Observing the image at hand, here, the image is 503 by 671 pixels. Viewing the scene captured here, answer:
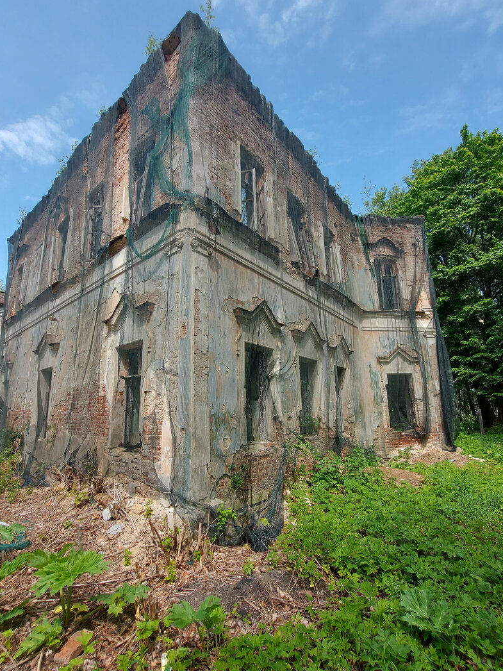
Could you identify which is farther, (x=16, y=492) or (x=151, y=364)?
(x=16, y=492)

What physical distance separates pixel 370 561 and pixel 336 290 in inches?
284

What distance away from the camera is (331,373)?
8.60 metres

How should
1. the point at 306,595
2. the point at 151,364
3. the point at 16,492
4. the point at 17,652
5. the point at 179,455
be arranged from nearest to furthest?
the point at 17,652 → the point at 306,595 → the point at 179,455 → the point at 151,364 → the point at 16,492

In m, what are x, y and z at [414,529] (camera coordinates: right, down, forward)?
(1.81, 2.16, 3.82)

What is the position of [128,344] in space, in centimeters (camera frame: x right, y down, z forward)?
(-209, 16, 586)

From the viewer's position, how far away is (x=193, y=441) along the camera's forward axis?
4341 millimetres

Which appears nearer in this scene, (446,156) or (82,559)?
(82,559)

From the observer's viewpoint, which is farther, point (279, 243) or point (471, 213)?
point (471, 213)

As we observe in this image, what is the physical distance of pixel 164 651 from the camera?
242cm

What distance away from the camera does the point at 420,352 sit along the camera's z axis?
35.9 feet

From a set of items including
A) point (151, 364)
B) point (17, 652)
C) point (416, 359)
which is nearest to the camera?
point (17, 652)

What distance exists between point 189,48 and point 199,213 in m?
2.90

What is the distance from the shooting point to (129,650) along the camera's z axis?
7.80 ft

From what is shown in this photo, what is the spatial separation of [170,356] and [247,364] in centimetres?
144

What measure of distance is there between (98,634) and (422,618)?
2.38 m

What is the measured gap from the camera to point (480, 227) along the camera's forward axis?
14.2 metres

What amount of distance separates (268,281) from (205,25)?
4.35m

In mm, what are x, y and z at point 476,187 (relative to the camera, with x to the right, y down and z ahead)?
(8739, -5722, 13945)

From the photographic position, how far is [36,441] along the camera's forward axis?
7.76m

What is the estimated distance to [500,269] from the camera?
14008 millimetres

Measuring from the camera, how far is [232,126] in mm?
6631

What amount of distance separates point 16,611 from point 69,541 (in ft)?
5.35
